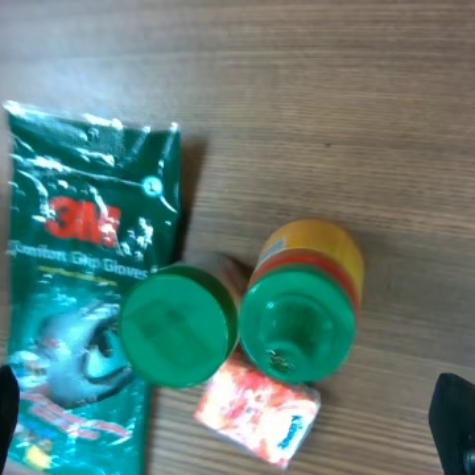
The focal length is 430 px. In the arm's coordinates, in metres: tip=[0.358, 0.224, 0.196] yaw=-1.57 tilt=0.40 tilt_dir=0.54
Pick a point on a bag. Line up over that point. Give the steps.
Bag: at (98, 166)
Going straight down, the gripper lands at: (272, 294)
Gap right in the image ≈ -0.137 m
Gap up in the image ≈ 0.065 m
Image right, in the arm's axes = (cos(yaw), sin(yaw)) = (cos(-1.57), sin(-1.57)) = (0.001, -1.000)
Image up, in the arm's axes = (-sin(yaw), cos(yaw)) = (1.000, 0.001)
Move = gap right × image right + gap up × image up = -0.137 × (0.001, -1.000) + 0.065 × (1.000, 0.001) = (0.065, 0.137) m
Target = tip + move = (0.358, 0.224) + (0.065, 0.137) = (0.423, 0.361) m
Length of the move = √(0.065² + 0.137²) = 0.152 m
Lined up already (within 0.02 m)? 0.152 ≥ 0.02, so no
